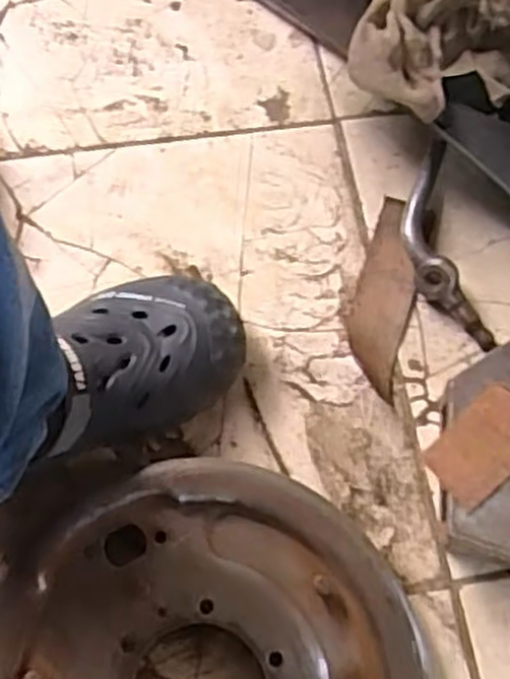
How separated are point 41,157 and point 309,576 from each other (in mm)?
408

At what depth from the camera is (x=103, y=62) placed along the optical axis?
69.4cm

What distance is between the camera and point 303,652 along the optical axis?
0.547 m

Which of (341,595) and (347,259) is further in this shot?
(347,259)

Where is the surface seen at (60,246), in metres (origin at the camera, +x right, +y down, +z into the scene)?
(-0.163, -0.079, 0.644)

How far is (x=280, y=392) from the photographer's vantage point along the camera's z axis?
622 millimetres

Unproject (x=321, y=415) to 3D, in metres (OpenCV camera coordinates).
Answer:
(0.052, 0.059, 0.620)

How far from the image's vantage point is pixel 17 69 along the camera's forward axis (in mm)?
691

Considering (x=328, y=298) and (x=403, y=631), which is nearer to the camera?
(x=403, y=631)

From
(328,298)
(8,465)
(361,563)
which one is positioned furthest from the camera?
(328,298)

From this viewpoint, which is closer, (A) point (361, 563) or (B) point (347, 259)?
(A) point (361, 563)

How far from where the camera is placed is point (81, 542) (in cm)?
55.3

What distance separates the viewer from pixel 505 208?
0.645 meters

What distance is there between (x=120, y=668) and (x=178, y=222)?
33.9 cm

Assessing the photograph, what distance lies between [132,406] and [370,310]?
0.211 m

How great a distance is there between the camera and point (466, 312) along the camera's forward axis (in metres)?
0.622

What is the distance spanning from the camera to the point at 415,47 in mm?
596

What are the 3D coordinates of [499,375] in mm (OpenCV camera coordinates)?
(176, 25, 569)

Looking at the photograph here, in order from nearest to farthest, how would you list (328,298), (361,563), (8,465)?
(8,465) < (361,563) < (328,298)

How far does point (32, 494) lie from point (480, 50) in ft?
1.651

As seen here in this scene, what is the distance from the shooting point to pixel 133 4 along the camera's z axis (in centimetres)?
70.9

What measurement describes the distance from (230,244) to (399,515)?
0.253 meters

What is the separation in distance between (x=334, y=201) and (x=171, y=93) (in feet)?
0.587
